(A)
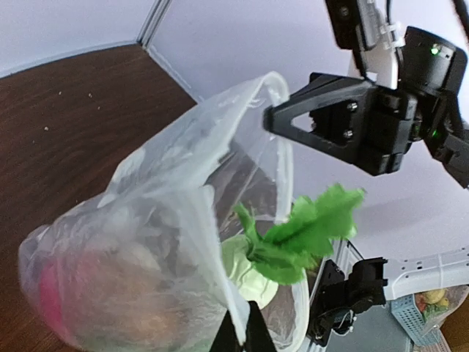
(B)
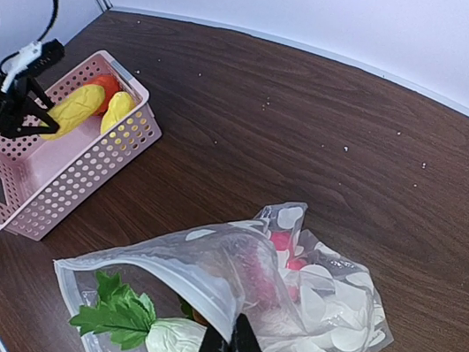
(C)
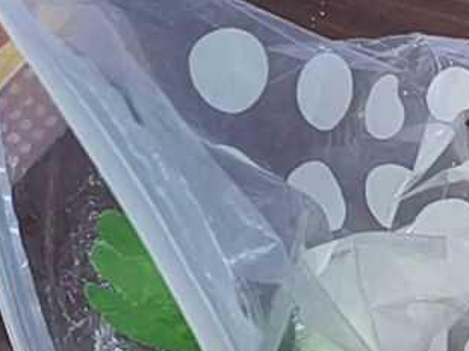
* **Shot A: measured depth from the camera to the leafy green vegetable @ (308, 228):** 11 cm
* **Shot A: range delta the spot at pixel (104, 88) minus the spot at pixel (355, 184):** -14 cm
